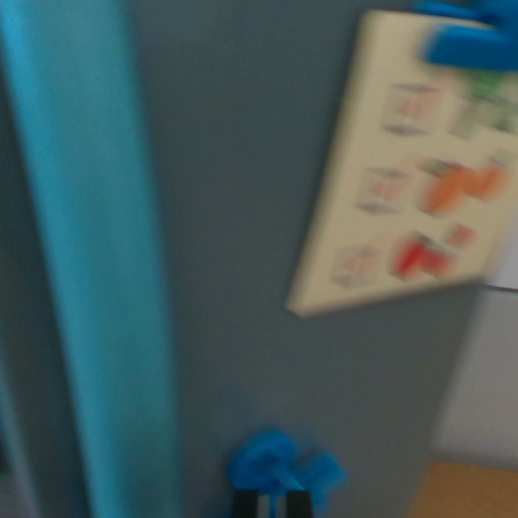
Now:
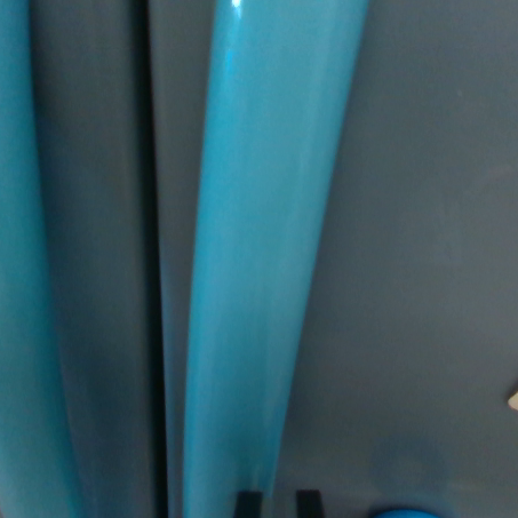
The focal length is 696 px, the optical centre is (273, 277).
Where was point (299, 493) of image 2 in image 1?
on the gripper
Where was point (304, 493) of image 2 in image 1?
on the gripper
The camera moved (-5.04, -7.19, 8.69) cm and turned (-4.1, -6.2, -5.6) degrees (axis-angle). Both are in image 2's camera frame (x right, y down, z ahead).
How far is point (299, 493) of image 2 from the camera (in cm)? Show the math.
Same point in image 1: it moves with the camera, so can't triangulate
Depth ~ 14.7 cm
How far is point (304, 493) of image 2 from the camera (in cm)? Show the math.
Same point in image 1: it moves with the camera, so can't triangulate
Depth ~ 14.5 cm
